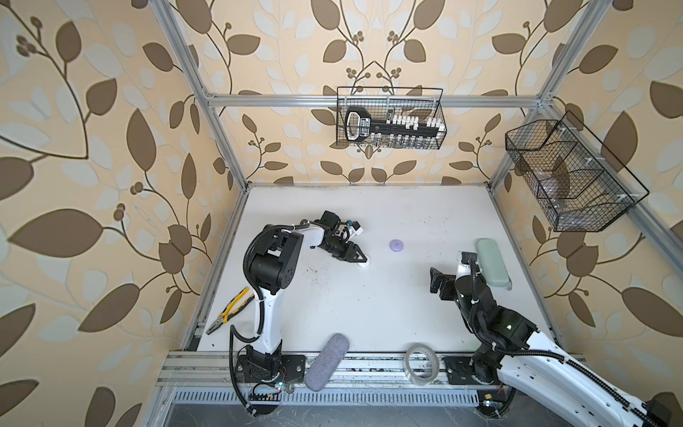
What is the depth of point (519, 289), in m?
0.901
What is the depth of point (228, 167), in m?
1.156
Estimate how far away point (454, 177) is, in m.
1.239
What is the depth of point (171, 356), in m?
0.789
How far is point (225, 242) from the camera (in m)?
1.091
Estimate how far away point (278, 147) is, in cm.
110.4
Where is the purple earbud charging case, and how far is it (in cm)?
(396, 245), 100.0 cm
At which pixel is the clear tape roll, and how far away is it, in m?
(415, 379), 0.709 m
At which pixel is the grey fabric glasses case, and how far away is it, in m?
(333, 351), 0.752 m
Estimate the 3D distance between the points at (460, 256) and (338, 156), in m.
0.669
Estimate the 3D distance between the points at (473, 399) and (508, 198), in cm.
82.6
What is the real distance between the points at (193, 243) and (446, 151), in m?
1.038
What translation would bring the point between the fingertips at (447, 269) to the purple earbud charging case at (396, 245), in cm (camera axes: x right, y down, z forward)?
-11.8, -4.6, 20.9
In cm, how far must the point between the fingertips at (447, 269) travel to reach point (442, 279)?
9.5
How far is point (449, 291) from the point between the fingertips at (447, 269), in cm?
10.3
